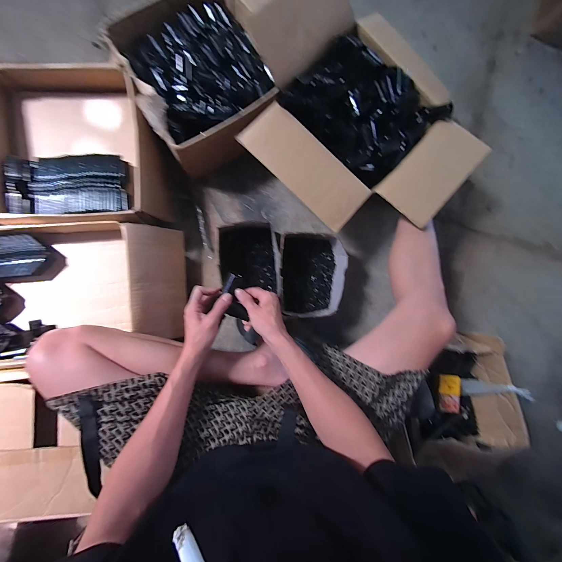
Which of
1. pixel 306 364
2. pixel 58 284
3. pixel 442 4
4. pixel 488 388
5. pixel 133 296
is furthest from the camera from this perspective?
pixel 442 4

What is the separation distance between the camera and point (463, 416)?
0.699 meters

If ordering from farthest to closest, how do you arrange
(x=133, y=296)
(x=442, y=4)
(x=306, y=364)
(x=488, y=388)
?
(x=442, y=4), (x=488, y=388), (x=133, y=296), (x=306, y=364)

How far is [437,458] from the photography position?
66.8 cm

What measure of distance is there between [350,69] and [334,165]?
22.5cm

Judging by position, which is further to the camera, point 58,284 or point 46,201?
point 58,284

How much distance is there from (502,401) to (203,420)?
75.8 centimetres

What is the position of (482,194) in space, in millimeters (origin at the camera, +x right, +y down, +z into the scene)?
(610, -262, 779)

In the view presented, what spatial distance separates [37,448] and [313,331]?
0.640 m

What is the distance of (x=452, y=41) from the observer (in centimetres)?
78.4

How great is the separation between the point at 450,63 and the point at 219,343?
3.594ft

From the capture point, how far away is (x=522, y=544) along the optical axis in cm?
68.5

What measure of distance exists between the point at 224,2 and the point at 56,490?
1127mm

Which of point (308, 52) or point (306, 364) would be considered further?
point (308, 52)

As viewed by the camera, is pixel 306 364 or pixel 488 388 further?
pixel 488 388

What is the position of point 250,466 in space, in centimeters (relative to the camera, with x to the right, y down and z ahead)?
(-4.5, 27.2, 37.6)

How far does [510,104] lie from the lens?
78.8cm

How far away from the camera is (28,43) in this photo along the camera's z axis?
642mm

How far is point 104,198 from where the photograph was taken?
56.8 cm

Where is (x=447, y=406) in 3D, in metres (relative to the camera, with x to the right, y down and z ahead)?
(0.419, 0.317, 0.648)

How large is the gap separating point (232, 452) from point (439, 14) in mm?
1262

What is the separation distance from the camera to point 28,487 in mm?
513

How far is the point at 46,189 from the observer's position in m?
0.546
